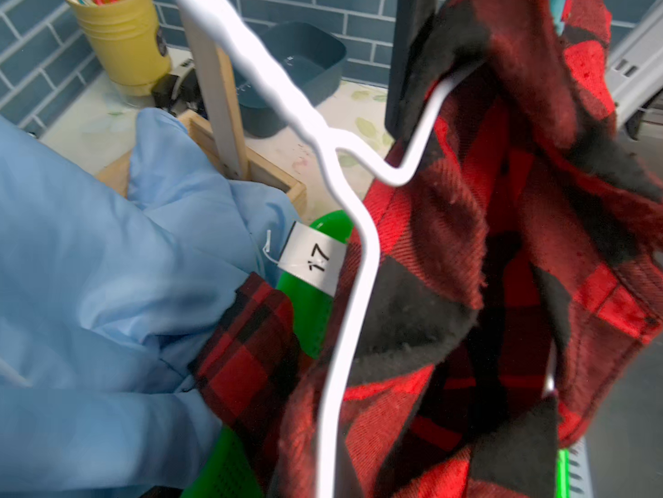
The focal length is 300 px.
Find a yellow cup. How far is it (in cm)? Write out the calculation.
Location: (122, 24)
Edges: (92, 46), (155, 10)
Apparent span = sqrt((155 - 92)**2 + (46 - 10)**2) = 73 px
Physical span ~ 10.8 cm
Depth = focal length * physical span / apparent span = 300 * 10.8 / 73 = 44.4 cm
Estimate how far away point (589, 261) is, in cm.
9.8
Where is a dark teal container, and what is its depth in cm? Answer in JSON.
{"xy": [309, 52], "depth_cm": 64.0}
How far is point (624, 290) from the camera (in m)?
0.095
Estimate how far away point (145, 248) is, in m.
0.272
